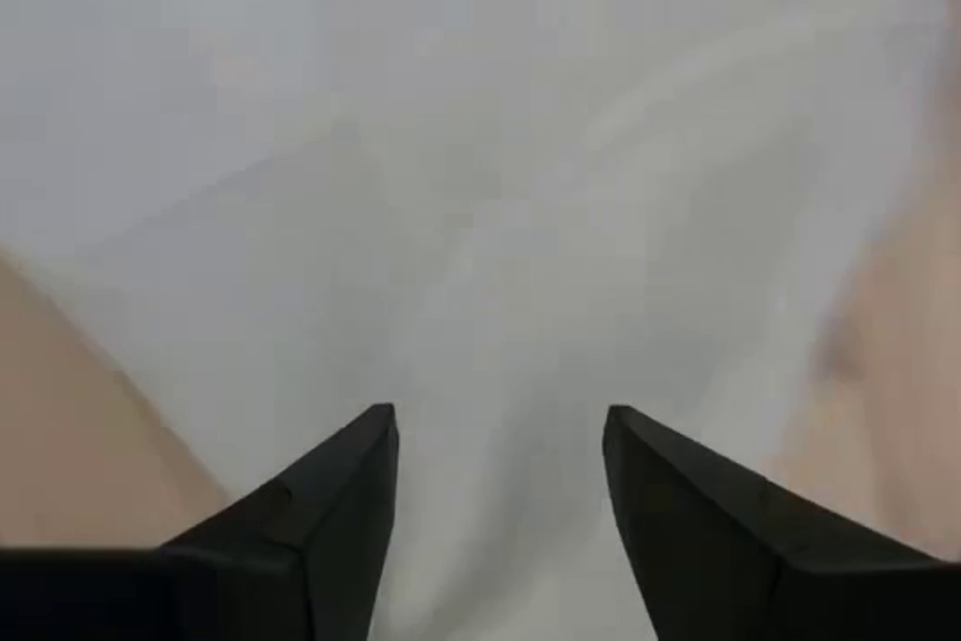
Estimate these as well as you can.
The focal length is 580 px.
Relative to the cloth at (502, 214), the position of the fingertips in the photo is lower.
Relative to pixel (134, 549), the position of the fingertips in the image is higher.
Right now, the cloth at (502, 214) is 8 centimeters from the gripper tips.
